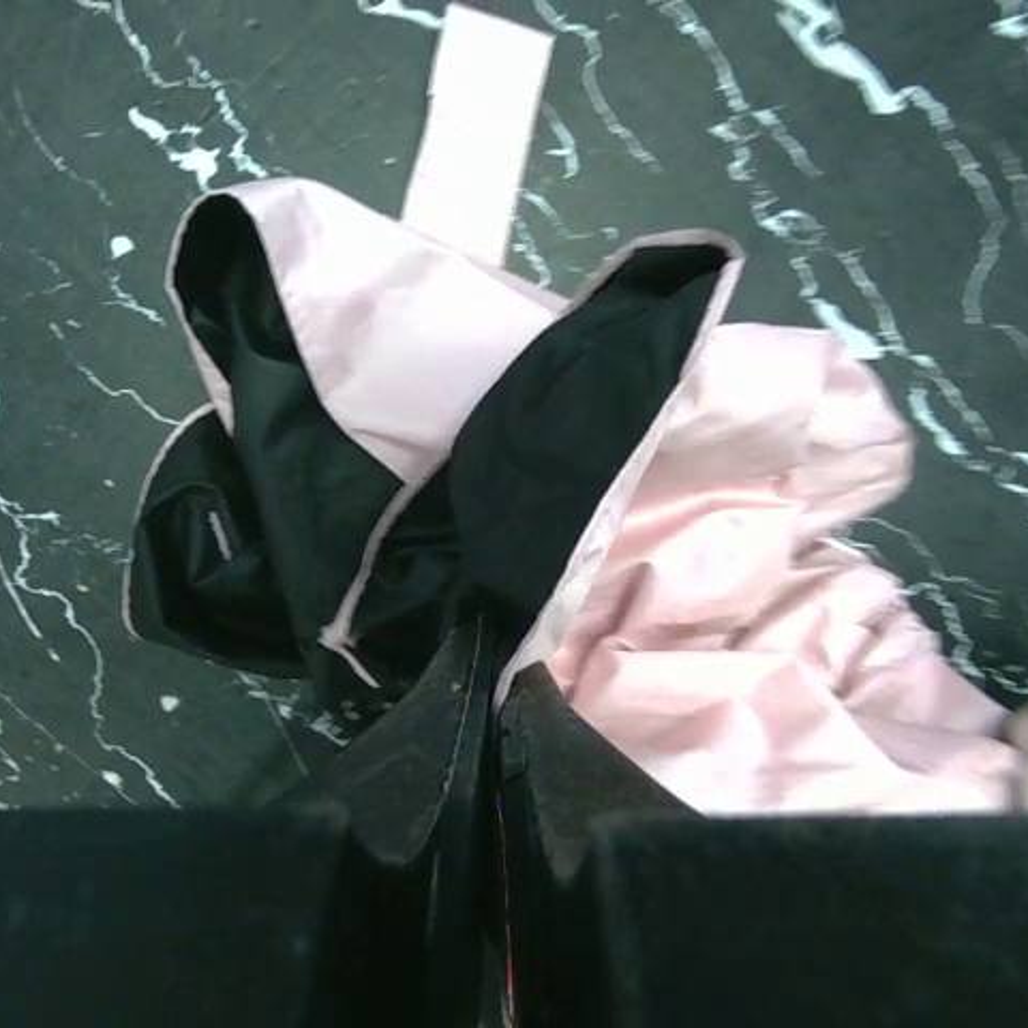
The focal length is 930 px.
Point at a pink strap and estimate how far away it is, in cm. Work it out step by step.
Pixel: (487, 76)
Endpoints: (426, 123), (530, 146)
Size in the image = √((530 − 426)² + (146 − 123)²) = 107 px
Physical size ≈ 3.0 cm
Distance = focal length × physical size ÷ size in the image = 930 × 3.0 ÷ 107 = 26.1 cm
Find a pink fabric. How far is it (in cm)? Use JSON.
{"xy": [791, 643], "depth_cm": 22.2}
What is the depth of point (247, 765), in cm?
26.6
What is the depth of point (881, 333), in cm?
28.1
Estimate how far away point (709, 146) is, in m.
0.268
